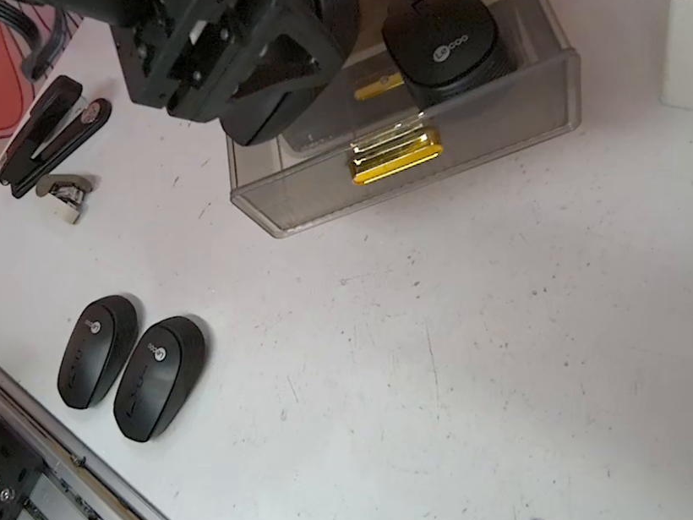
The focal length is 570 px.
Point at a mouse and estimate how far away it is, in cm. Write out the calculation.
Pixel: (171, 351)
Endpoints: (128, 365), (189, 391)
Apparent size = √((189 - 128)² + (391 - 365)²) = 66 px
True size ≈ 5.5 cm
Depth = focal length · true size / apparent size = 570 · 5.5 / 66 = 47.5 cm
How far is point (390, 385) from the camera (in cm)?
38.4
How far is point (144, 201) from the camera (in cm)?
57.6
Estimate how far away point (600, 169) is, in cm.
37.8
